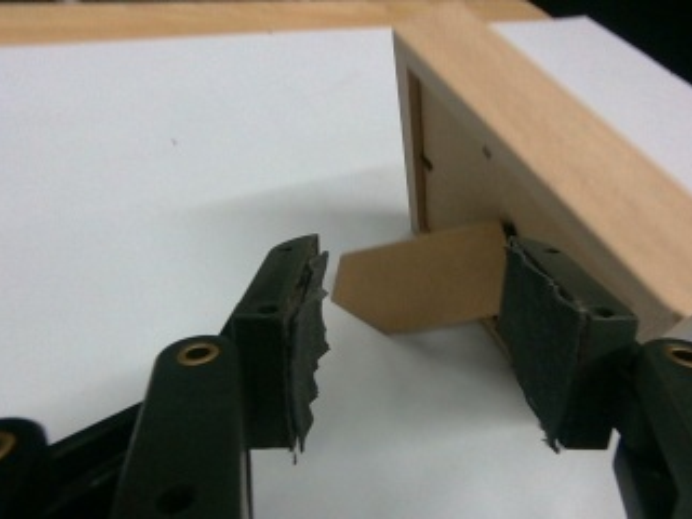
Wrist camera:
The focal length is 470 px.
**Question:** From this vantage point, how far off is the surface at (x=414, y=111)? Use mm. Return JSON.
**Answer:** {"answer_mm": 178}

**Question:** What's the range from the camera to the surface at (x=375, y=318)? Use mm. Return JSON.
**Answer:** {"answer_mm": 206}

**Question:** For this image, determine the depth of the surface at (x=386, y=27). Use mm. Return JSON.
**Answer:** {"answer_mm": 460}

